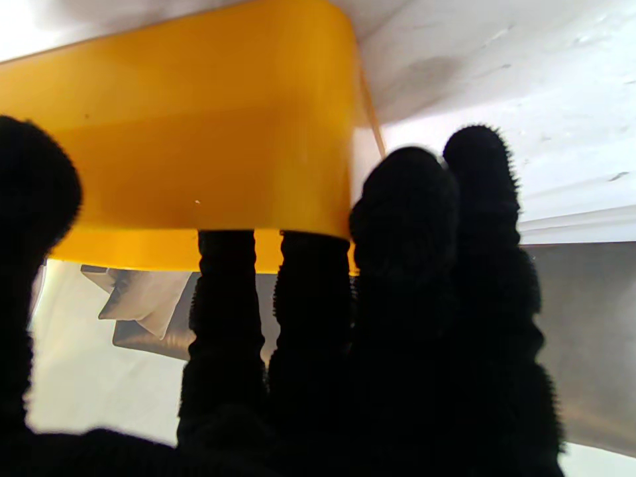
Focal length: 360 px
Quick one: depth of the cover located at [149, 145], in centimeters? Digits only.
Answer: 9.5
Could you check which is nearer to the camera, the spot at pixel [207, 119] or the spot at pixel [585, 309]?
Answer: spot at pixel [207, 119]
Depth reading at the spot at pixel [29, 37], in centimeters? Digits only.
Answer: 11.1
Is the spot at pixel [537, 227] located more distant from the camera compared to the spot at pixel [160, 58]? Yes or no?
Answer: Yes.
Looking at this photo, what's the depth of the spot at pixel [412, 273], in centimeters? Digits only.
Answer: 6.9
